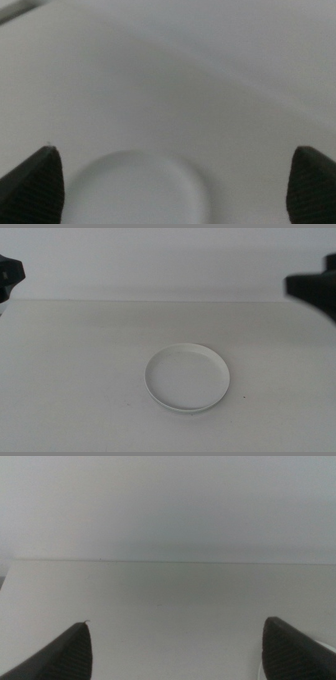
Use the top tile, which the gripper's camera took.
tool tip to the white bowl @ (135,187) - 0.410m
